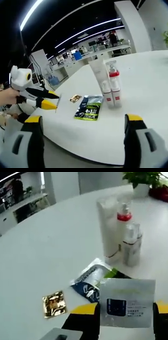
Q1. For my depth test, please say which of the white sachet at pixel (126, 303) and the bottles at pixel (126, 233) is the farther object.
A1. The bottles.

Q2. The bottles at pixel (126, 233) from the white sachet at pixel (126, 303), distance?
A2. Approx. 0.168 meters.

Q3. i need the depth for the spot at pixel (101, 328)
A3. Approx. 0.198 meters.

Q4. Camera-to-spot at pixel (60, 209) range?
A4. Approx. 0.819 meters.

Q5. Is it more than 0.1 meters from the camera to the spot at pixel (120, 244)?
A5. Yes.

